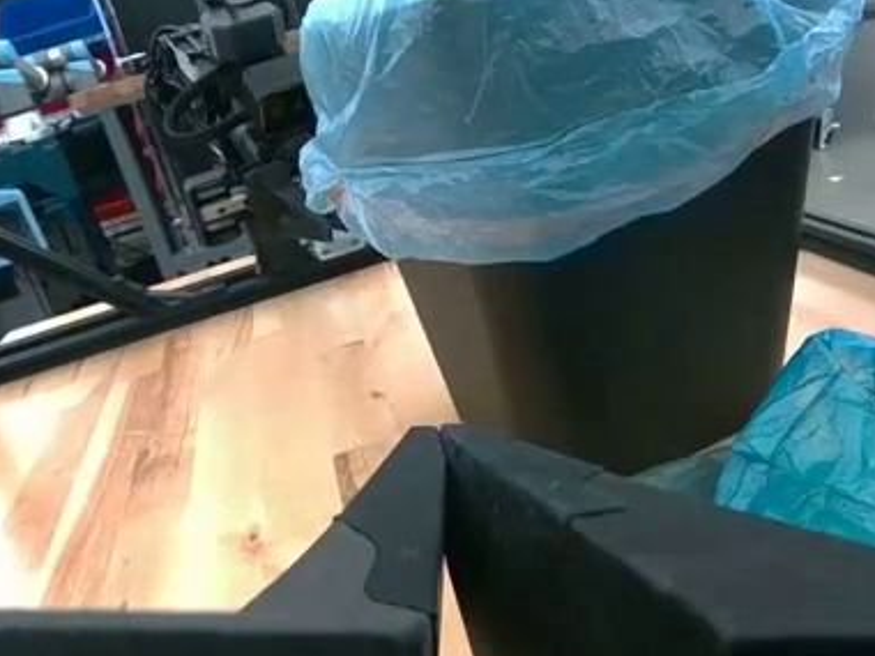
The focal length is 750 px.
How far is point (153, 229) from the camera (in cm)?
268.2
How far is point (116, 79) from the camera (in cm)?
267.5
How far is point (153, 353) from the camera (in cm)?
70.8
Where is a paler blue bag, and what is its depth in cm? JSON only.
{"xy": [551, 81], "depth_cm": 25.6}
